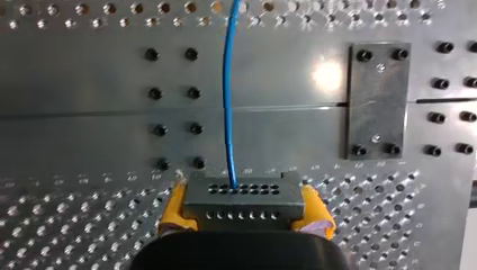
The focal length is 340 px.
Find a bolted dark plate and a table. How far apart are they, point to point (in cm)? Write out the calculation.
Bolted dark plate: at (376, 101), depth ≈ 28.8 cm
Table: at (69, 236), depth ≈ 29.7 cm
Offset across the image ≈ 28.9 cm
Depth offset = 29.7 − 28.8 = 0.9 cm
Straight-line distance = √(offset across the image² + depth offset²) = √(28.9² + 0.9²) = 28.9 cm
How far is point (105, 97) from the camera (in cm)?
27.0
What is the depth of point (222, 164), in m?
0.294
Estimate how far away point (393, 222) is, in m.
0.322
